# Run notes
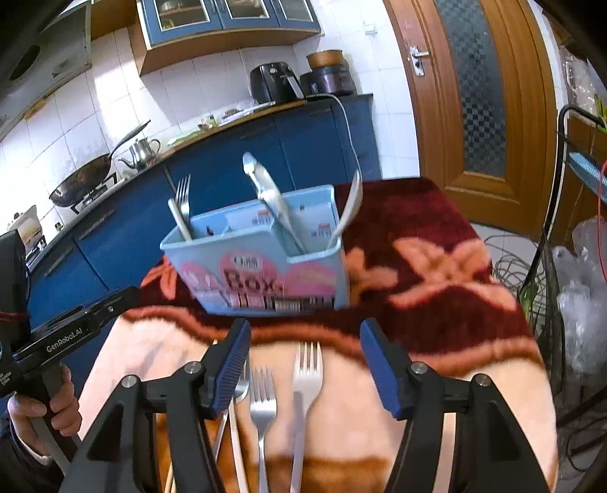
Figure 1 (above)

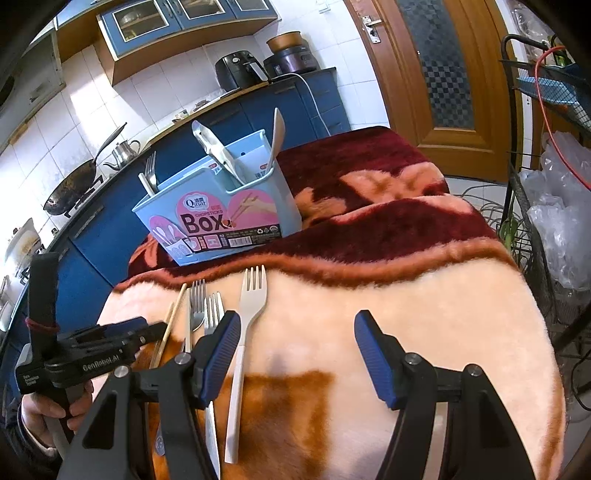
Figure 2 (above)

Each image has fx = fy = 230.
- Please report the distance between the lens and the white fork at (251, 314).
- 17.7 cm
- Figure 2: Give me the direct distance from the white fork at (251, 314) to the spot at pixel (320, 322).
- 5.9 cm
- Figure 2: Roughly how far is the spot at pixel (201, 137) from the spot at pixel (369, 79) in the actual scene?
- 132.6 cm
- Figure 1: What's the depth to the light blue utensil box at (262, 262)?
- 20.2 cm
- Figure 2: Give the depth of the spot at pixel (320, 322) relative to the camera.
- 15.1 cm
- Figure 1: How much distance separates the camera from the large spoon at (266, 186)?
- 22.2 cm
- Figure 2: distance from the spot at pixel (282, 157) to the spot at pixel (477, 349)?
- 45.8 cm
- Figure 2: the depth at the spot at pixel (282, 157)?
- 44.4 cm
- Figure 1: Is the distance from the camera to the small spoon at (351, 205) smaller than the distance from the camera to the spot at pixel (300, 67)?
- yes
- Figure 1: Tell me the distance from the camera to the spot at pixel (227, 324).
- 25.2 cm
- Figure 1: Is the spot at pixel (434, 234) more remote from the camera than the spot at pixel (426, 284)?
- yes
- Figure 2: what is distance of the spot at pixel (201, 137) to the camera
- 22.7 cm
